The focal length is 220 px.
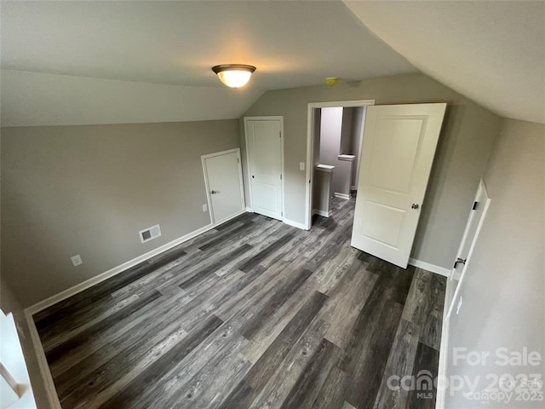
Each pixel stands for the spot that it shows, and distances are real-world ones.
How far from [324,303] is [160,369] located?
1.61m

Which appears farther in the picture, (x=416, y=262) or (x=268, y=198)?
(x=268, y=198)

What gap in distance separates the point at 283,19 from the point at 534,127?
1.31m

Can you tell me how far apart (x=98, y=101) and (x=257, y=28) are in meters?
2.02

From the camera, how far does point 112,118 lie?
2.47 m

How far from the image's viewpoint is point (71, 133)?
2305mm

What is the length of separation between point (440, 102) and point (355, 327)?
2.35 metres

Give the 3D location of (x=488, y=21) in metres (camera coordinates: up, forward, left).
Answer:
(0.32, 0.39, -0.38)

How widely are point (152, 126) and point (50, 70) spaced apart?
4.40 feet

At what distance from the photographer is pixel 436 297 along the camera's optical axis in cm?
240

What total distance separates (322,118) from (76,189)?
4.22m

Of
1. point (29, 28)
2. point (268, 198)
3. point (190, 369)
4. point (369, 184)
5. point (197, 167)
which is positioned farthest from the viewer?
point (268, 198)

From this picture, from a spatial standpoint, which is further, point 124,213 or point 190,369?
point 124,213

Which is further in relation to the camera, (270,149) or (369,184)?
(270,149)

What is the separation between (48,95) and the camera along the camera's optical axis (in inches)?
72.8

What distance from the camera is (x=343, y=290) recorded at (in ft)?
8.37

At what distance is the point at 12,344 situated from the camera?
1351mm

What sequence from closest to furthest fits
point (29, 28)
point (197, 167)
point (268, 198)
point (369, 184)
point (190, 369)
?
point (29, 28) → point (190, 369) → point (369, 184) → point (197, 167) → point (268, 198)

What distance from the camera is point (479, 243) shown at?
1.60 m

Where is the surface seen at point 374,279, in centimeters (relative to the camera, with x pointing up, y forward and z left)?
(-91, 268, -123)

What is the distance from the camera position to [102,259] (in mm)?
2781

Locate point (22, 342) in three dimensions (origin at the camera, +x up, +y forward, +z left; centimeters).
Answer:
(-97, 156, 176)

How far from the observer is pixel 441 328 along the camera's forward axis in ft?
6.79
